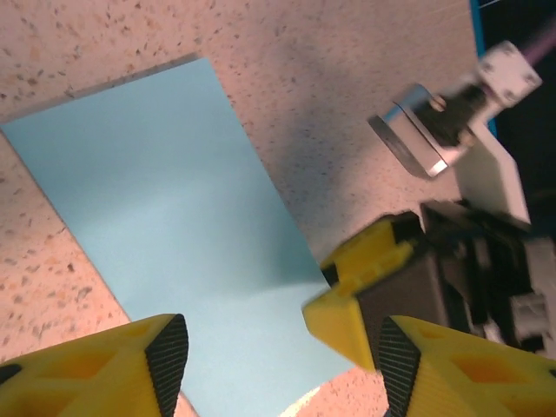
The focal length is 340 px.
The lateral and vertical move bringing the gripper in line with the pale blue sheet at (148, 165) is 6.5 centimeters left and 1.7 centimeters up.
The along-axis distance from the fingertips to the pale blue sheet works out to 8.5 centimeters.
